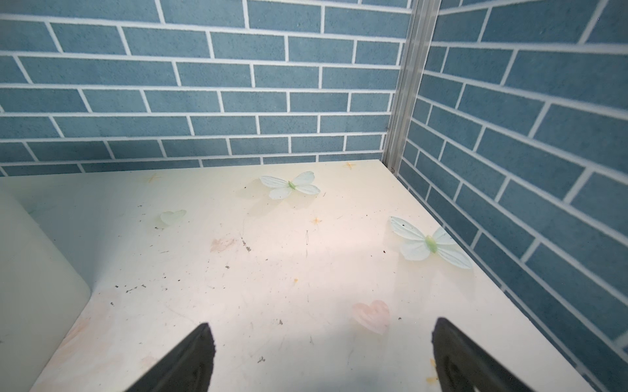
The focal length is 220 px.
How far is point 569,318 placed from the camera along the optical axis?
0.231 m

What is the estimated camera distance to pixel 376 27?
0.370 meters

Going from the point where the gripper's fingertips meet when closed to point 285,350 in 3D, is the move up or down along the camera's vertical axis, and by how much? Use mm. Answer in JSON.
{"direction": "down", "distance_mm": 67}

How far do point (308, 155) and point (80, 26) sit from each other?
0.400m

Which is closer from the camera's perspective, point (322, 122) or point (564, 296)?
point (564, 296)

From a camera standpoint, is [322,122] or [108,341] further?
[322,122]

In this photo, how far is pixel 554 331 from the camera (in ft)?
0.804

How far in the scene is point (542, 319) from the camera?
0.256 metres

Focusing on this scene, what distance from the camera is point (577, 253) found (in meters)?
0.220

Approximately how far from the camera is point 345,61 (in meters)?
0.393

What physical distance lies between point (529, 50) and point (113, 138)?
2.122 feet

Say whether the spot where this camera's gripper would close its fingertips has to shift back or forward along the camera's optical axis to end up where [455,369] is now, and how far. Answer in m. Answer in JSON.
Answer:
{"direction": "back", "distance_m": 0.017}

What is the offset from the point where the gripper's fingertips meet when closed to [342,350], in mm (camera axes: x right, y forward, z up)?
(21, 96, -69)

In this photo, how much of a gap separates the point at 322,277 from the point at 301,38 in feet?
1.169

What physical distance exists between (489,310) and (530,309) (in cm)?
9.0

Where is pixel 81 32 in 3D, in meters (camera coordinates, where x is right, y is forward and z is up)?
(-0.356, 0.334, 0.241)

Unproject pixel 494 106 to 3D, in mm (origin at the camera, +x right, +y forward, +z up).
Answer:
(235, 292, 120)

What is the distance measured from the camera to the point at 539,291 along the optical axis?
0.256 meters

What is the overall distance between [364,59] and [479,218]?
0.310 metres

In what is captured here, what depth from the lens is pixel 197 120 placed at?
1.365ft

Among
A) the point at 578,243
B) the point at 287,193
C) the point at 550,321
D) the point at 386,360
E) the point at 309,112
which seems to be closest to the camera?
the point at 386,360

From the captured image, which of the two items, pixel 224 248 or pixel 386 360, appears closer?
pixel 386 360

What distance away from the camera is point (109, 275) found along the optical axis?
242 mm

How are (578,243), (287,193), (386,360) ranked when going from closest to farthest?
(386,360) → (578,243) → (287,193)

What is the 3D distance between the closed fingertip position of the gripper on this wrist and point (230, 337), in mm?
140

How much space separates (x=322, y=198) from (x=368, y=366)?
0.239 meters

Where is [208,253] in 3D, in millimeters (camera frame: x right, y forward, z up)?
(-133, 271, -57)
